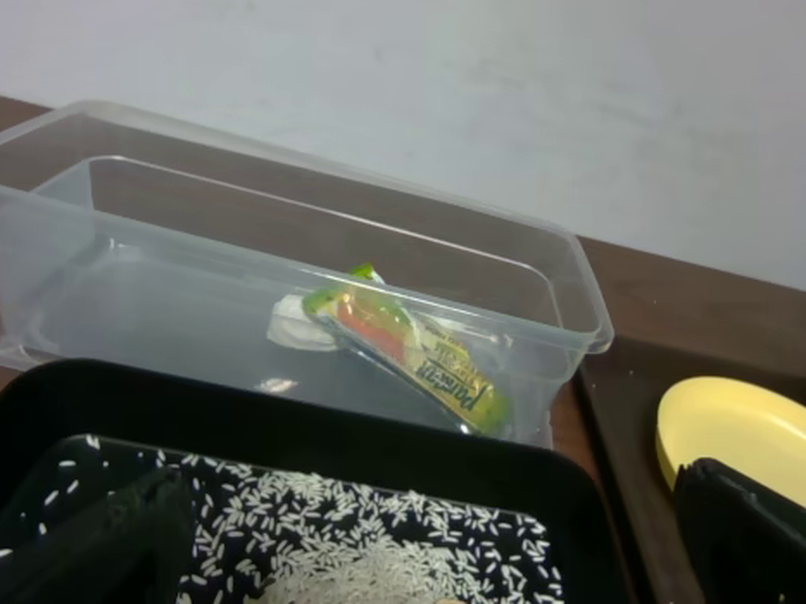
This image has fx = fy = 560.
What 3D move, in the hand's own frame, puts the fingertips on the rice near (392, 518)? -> 1.8 cm left / 14.5 cm down / 12.5 cm forward.
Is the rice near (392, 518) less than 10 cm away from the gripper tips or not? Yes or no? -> No.
